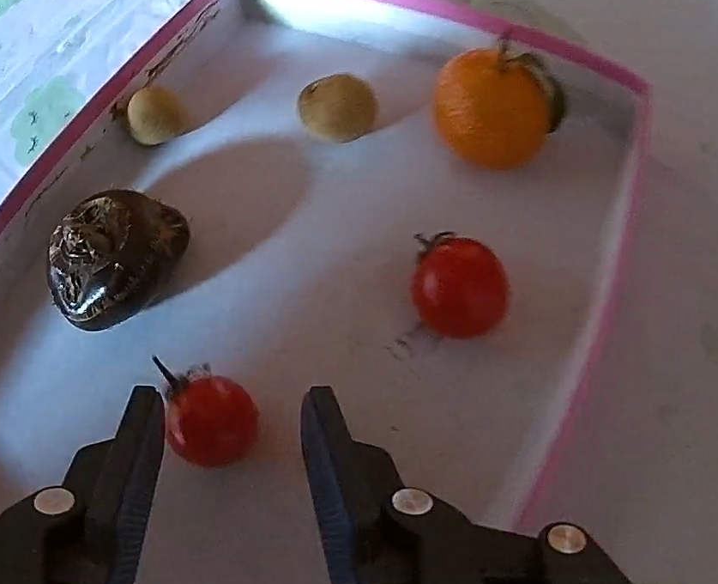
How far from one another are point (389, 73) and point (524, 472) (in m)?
0.16

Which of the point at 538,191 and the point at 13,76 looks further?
the point at 13,76

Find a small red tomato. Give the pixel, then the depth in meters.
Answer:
(211,419), 0.130 meters

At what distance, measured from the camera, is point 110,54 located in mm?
231

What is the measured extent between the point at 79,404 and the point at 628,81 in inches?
8.78

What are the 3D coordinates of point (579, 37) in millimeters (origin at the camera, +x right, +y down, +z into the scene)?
(113, -117, 218)

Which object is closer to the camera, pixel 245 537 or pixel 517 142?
pixel 245 537

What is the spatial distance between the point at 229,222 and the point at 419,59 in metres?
0.11

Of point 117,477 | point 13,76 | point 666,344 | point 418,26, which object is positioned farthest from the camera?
point 13,76

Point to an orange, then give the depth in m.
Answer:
(492,108), 0.160 m

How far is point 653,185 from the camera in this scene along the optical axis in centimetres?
18.5

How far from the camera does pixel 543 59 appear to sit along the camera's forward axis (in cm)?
17.6

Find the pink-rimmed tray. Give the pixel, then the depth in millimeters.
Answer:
(628,175), 159 millimeters

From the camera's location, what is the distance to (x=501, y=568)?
75 mm

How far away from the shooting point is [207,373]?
0.16 m

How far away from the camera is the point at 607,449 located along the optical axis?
5.83 inches

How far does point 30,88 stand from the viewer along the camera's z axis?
228mm

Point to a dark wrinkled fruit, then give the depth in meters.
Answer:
[115,258], 0.145 meters

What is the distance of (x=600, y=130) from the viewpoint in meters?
0.19

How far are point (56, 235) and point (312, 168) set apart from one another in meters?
0.09

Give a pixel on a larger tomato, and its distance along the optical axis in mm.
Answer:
(460,286), 142 mm

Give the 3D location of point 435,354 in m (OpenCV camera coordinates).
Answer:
(0.023, 0.019, 0.158)
